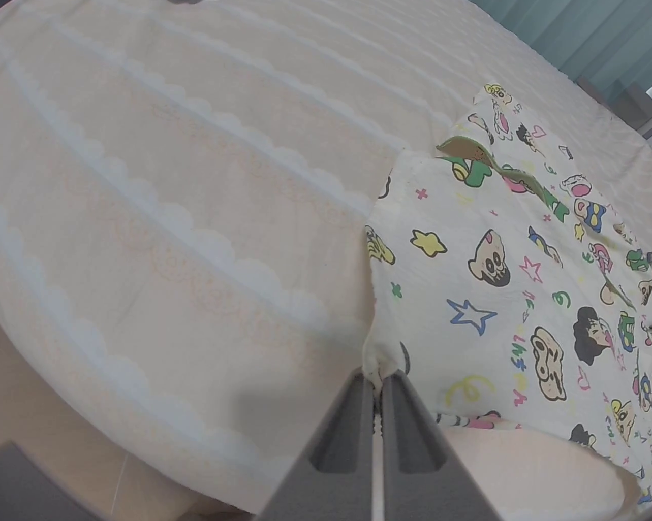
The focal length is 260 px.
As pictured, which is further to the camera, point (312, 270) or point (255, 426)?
point (312, 270)

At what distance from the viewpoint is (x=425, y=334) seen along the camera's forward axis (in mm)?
129

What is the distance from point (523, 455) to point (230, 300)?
8.24 inches

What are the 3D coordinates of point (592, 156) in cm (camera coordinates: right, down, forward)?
(55.4, -21.3, 35.0)

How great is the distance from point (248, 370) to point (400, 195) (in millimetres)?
135

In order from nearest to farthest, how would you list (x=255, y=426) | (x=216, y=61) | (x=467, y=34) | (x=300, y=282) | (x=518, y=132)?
(x=255, y=426)
(x=300, y=282)
(x=216, y=61)
(x=518, y=132)
(x=467, y=34)

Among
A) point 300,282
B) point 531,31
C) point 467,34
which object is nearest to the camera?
point 300,282

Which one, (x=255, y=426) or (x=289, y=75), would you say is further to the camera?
(x=289, y=75)

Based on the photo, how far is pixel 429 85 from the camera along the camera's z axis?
0.828 feet

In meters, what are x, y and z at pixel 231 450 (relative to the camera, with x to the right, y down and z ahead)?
(-0.047, 0.089, 0.110)

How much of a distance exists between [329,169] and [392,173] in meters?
0.047

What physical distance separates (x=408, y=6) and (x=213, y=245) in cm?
62.2

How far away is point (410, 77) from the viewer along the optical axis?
250 mm

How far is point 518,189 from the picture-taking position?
19.4cm

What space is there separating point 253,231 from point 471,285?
134 mm

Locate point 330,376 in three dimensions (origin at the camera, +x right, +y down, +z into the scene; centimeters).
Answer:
(0.1, 5.8, 12.8)

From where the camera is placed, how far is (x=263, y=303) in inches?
5.32

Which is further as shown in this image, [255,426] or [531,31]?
[531,31]

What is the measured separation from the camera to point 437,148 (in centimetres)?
20.9

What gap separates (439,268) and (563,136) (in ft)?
1.536

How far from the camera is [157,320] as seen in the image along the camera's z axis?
0.398 ft

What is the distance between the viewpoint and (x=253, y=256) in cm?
14.3

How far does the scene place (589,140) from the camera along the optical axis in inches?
15.19
